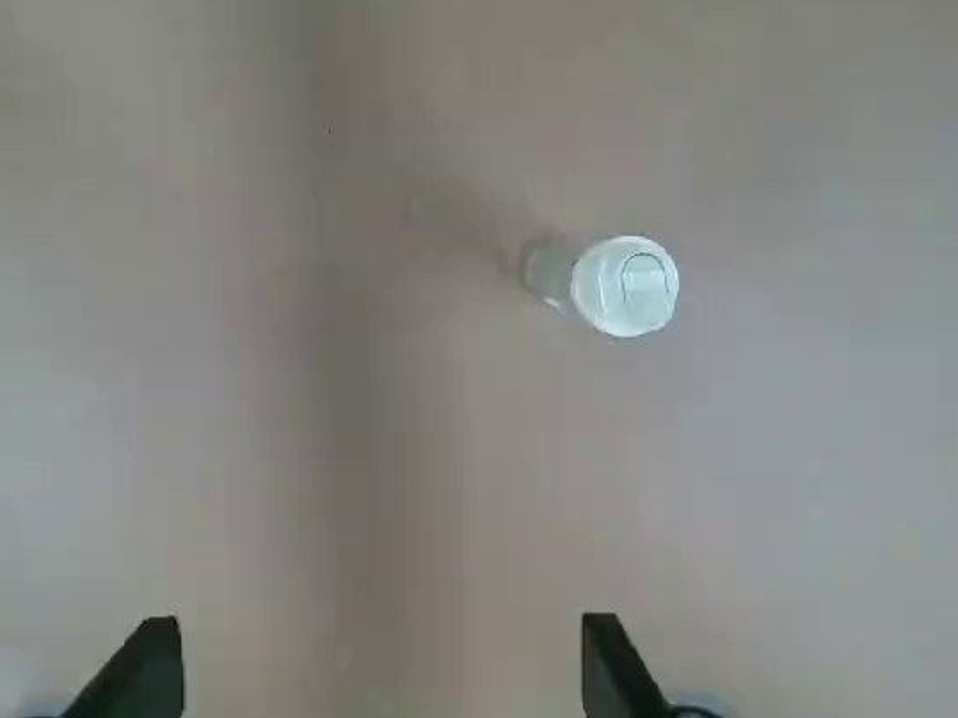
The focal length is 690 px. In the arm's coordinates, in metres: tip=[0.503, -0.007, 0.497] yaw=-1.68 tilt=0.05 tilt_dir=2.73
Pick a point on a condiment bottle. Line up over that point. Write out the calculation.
Condiment bottle: pixel (612, 281)
Where the gripper would land: (426, 349)
Error right in the picture ≈ 0.111 m
Error up in the picture ≈ 0.069 m
Picture right, in the arm's axes = (cos(yaw), sin(yaw)) = (cos(-1.68), sin(-1.68)) = (-0.109, -0.994)
Picture up, in the arm's axes = (-sin(yaw), cos(yaw)) = (0.994, -0.109)
Move = error right × picture right + error up × picture up = 0.111 × (-0.109, -0.994) + 0.069 × (0.994, -0.109) = (0.056, -0.118) m
Target = tip + move = (0.503, -0.007) + (0.056, -0.118) = (0.559, -0.125) m
Length of the move = √(0.056² + (-0.118)²) = 0.131 m
Lined up before moving (within 0.02 m)? 0.131 ≥ 0.02, so no
